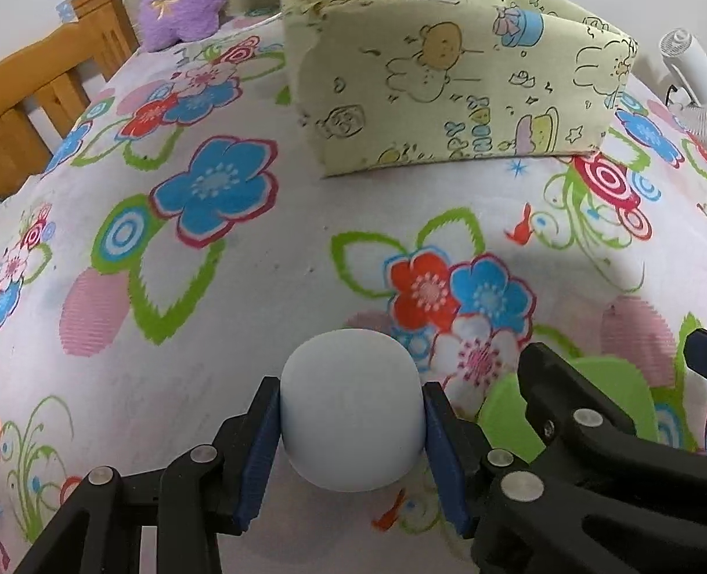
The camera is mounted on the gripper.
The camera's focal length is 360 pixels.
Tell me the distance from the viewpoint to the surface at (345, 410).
10.2 centimetres

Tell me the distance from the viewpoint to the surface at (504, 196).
18.3 centimetres

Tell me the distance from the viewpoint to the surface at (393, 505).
11.2 centimetres

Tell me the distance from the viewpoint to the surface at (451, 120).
16.5 centimetres

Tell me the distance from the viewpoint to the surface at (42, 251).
18.7 centimetres

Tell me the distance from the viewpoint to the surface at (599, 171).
19.6 centimetres

